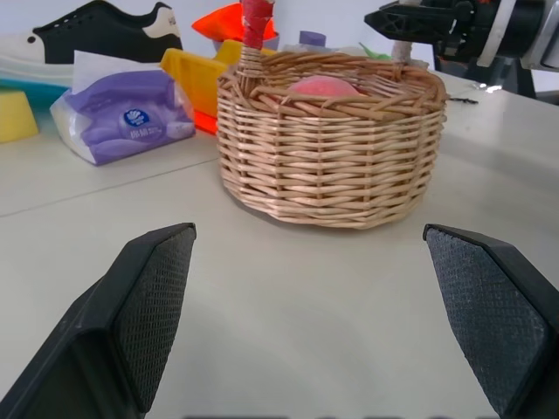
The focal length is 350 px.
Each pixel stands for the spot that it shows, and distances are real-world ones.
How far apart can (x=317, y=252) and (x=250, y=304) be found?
0.071m

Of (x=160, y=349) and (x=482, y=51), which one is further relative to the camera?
(x=482, y=51)

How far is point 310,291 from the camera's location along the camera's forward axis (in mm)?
229

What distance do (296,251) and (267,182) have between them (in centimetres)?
5.7

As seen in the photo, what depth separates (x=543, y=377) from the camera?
0.197 feet

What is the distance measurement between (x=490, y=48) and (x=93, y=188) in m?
0.374

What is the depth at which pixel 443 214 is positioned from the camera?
315 millimetres

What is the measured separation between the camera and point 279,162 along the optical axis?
0.823 ft

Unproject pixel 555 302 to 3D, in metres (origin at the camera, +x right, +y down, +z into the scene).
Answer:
(0.050, 0.017, 0.062)

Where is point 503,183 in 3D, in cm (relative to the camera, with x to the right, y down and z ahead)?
(24.7, -3.0, 37.5)

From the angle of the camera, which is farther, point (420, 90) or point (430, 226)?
point (420, 90)

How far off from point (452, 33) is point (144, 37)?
410 millimetres

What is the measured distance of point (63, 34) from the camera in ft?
1.564

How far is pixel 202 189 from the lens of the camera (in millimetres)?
326

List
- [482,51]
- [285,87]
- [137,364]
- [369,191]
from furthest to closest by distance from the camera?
[285,87], [482,51], [369,191], [137,364]

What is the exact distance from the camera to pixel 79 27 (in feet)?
1.564

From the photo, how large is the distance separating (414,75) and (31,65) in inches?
19.54

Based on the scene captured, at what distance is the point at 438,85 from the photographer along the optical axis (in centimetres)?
26.8

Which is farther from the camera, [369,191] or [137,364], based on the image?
[369,191]

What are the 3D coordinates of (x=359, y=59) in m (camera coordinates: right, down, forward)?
(0.086, -0.163, 0.367)

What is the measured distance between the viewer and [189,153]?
38.5cm

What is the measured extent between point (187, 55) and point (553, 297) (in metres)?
0.459

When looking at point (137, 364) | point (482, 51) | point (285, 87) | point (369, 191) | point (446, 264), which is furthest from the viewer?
point (285, 87)
